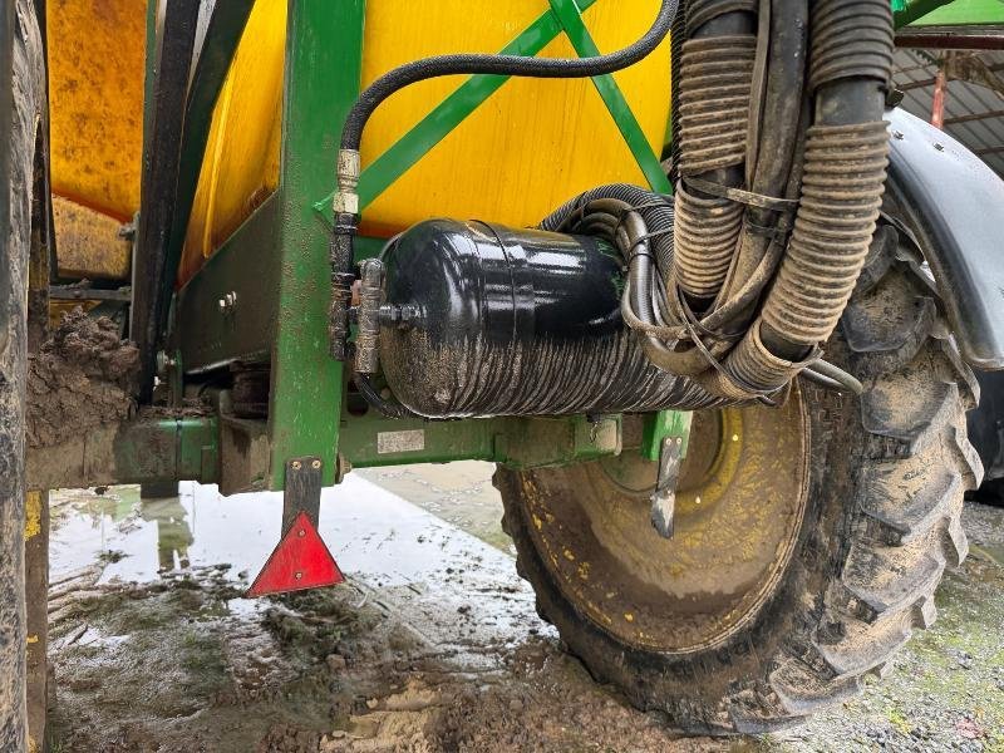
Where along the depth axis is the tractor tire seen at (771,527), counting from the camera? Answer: Close to 223cm.
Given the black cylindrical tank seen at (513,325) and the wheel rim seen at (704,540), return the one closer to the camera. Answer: The black cylindrical tank.
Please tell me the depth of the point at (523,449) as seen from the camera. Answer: I'd say 231cm.
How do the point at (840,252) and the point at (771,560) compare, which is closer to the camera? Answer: The nearer one is the point at (840,252).
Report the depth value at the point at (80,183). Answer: Roughly 347cm.
